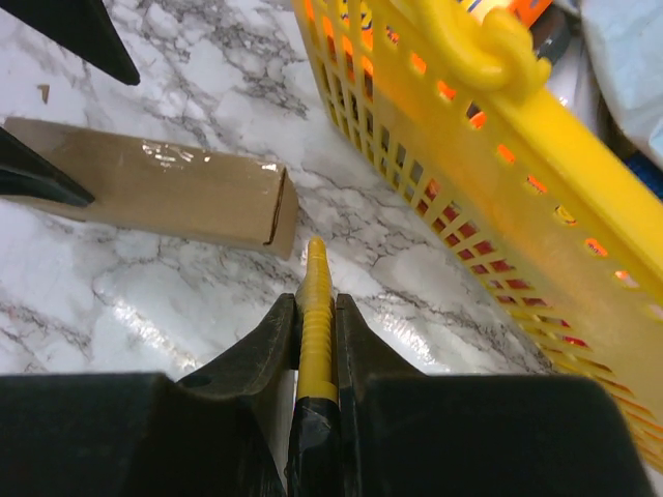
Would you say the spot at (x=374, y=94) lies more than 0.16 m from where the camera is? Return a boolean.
True
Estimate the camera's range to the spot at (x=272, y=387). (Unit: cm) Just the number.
8.0
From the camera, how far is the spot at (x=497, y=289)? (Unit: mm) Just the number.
294
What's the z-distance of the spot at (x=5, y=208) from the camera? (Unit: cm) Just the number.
34.6
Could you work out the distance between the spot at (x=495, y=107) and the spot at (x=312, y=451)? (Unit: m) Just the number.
0.097
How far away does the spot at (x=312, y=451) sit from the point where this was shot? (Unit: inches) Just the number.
3.2
